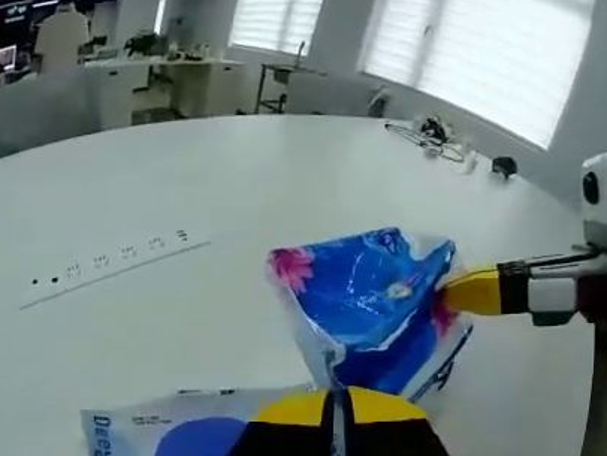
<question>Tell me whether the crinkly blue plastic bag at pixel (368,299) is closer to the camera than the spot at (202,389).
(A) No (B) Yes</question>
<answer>B</answer>
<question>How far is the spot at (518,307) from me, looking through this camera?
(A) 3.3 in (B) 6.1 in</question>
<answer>B</answer>
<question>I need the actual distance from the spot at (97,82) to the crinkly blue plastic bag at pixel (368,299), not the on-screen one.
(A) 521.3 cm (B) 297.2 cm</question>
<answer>B</answer>
